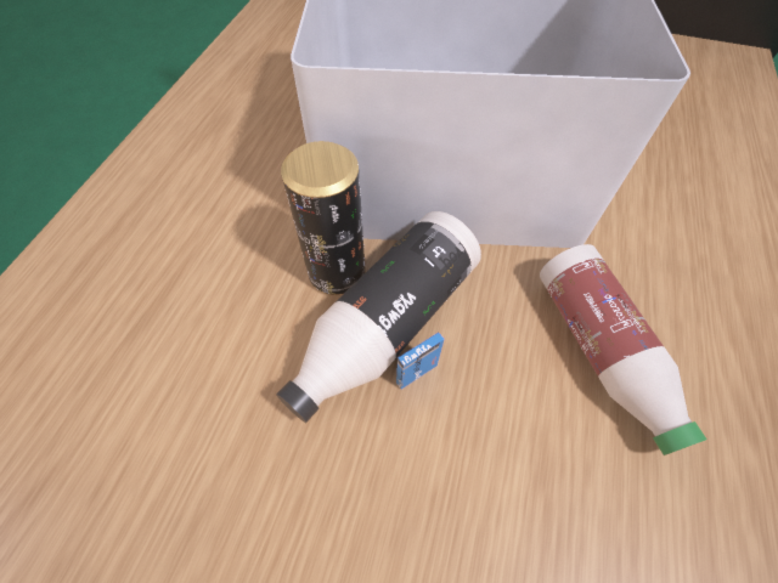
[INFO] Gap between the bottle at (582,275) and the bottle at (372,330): 54 millimetres
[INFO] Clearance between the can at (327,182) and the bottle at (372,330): 12 millimetres
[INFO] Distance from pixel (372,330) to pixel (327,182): 107 millimetres
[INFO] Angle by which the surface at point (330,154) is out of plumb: 90 degrees
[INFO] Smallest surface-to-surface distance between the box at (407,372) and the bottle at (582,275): 112 millimetres
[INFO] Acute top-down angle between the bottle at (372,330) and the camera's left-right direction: 51 degrees
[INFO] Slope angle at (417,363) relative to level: 89 degrees
